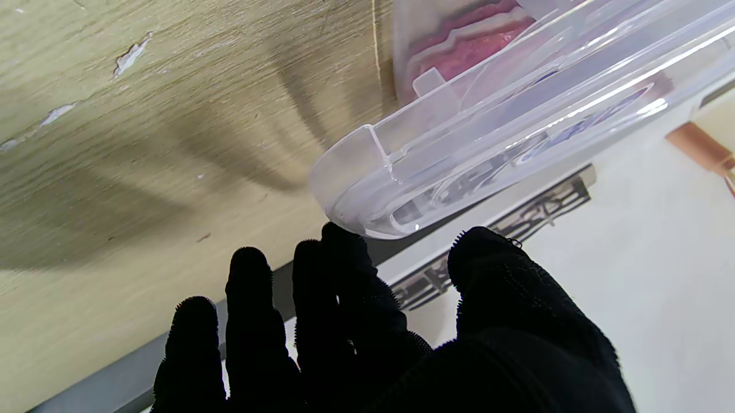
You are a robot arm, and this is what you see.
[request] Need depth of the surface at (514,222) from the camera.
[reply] 45.0 centimetres
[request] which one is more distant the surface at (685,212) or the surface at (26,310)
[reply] the surface at (685,212)
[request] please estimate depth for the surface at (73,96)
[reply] 9.5 centimetres
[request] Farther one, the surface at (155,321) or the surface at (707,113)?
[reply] the surface at (707,113)
